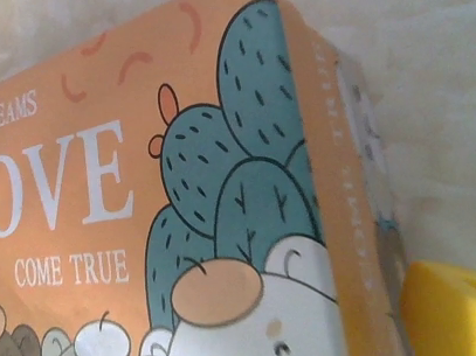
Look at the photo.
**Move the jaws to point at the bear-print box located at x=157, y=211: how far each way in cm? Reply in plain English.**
The planar move that aligns the end effector with the bear-print box located at x=157, y=211 is 0.4 centimeters to the left and 0.6 centimeters up.

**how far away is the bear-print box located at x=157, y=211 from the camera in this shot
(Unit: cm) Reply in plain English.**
The depth of the bear-print box located at x=157, y=211 is 10.6 centimeters.

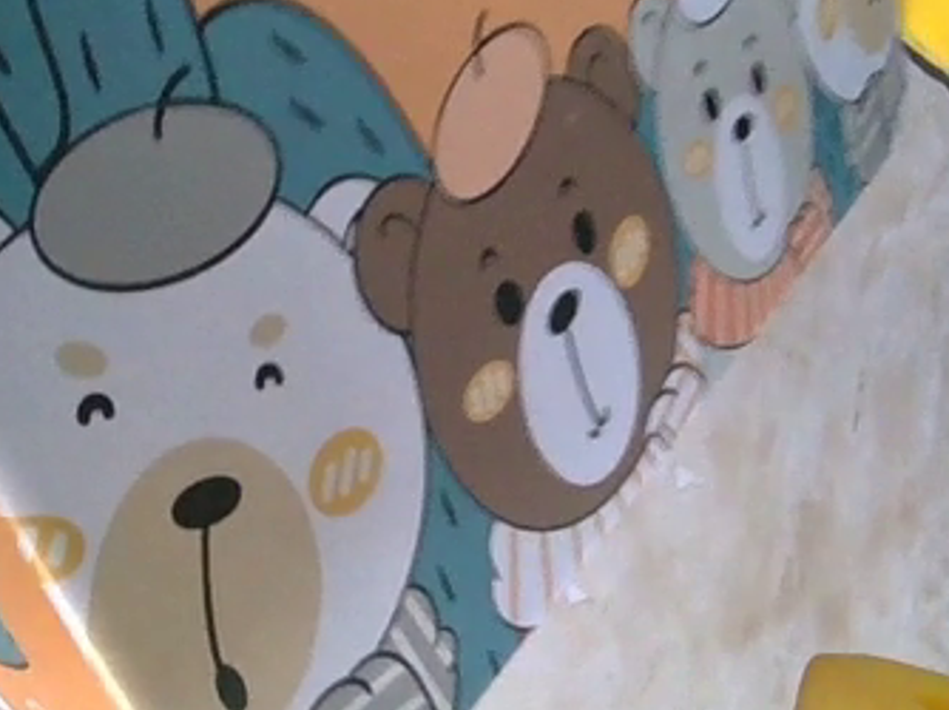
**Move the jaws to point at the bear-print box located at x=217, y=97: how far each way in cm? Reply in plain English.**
The planar move that aligns the end effector with the bear-print box located at x=217, y=97 is 1.2 centimeters to the left and 4.7 centimeters up.

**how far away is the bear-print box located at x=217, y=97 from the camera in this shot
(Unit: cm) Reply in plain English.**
The depth of the bear-print box located at x=217, y=97 is 8.9 centimeters.

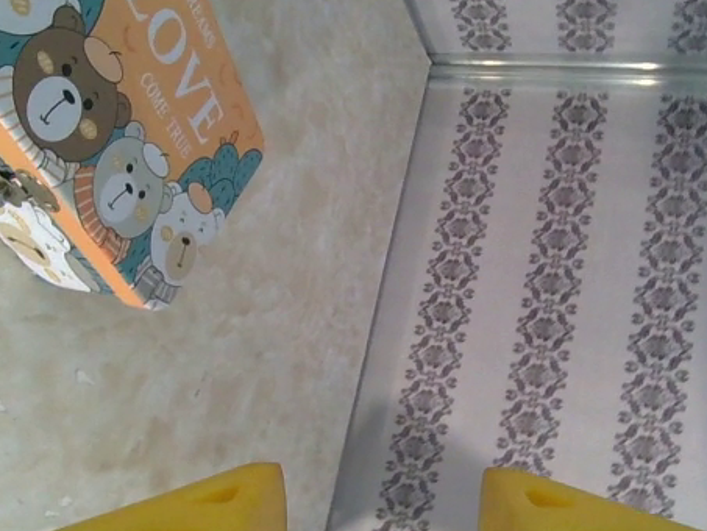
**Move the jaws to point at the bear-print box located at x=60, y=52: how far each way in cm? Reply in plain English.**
The planar move that aligns the end effector with the bear-print box located at x=60, y=52 is 12.1 centimeters to the left and 4.5 centimeters up.

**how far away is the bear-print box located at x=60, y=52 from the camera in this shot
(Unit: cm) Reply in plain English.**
The depth of the bear-print box located at x=60, y=52 is 22.8 centimeters.

